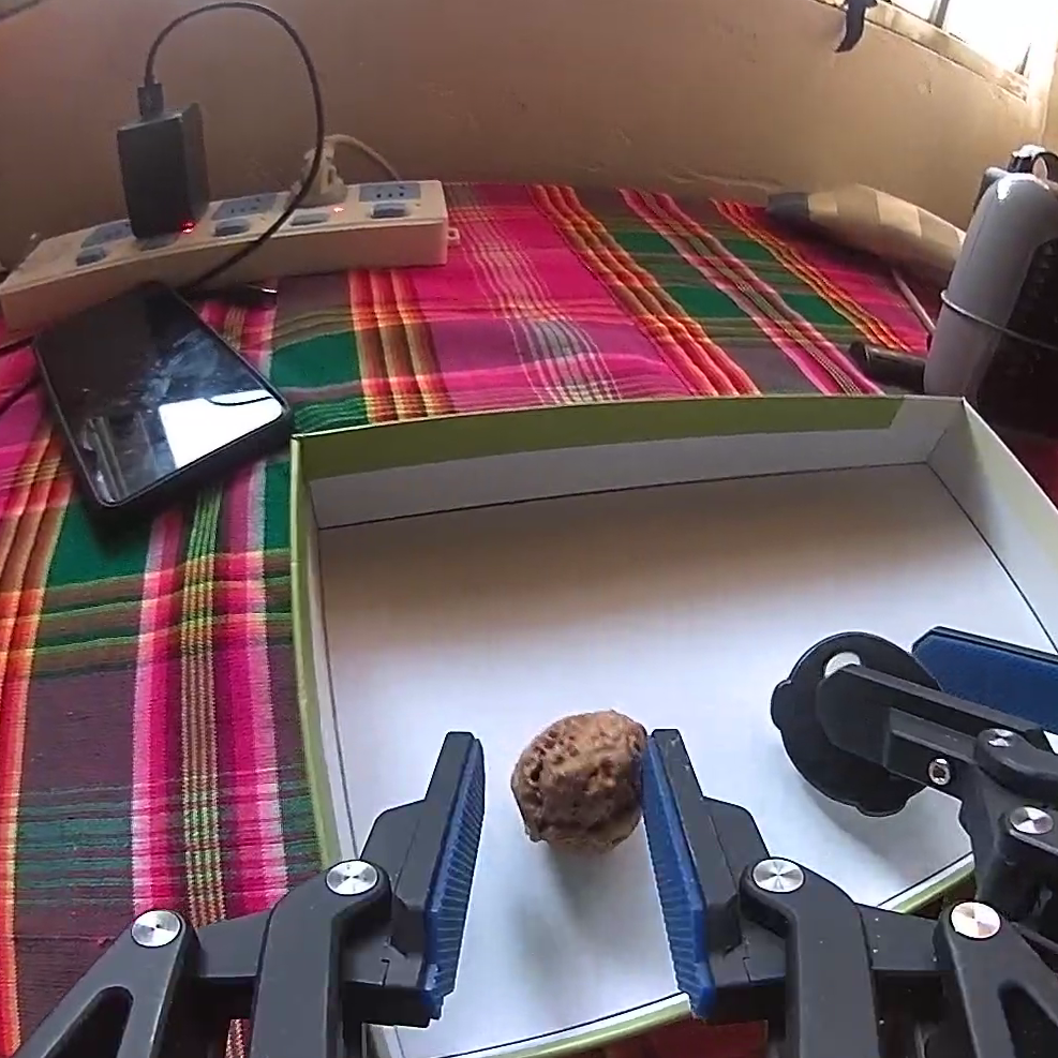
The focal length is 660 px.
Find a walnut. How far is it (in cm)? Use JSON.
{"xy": [575, 776], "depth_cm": 11.8}
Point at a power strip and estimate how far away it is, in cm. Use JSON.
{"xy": [385, 225], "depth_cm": 28.1}
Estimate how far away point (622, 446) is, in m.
0.19
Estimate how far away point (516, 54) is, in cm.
35.2
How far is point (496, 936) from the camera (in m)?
0.12
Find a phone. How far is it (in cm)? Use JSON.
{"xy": [159, 404], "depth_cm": 20.0}
